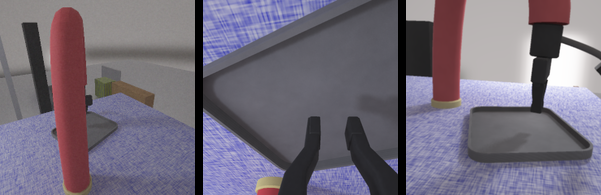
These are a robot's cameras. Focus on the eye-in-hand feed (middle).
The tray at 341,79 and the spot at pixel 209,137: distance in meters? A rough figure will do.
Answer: 0.22 m
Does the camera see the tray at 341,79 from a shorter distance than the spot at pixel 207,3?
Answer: no
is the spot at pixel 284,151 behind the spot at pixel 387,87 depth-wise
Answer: yes
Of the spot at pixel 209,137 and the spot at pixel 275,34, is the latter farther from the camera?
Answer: no
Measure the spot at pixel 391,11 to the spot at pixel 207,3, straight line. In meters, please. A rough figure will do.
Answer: 0.14 m
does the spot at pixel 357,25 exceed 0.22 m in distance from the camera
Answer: no
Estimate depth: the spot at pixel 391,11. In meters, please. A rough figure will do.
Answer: 0.11 m
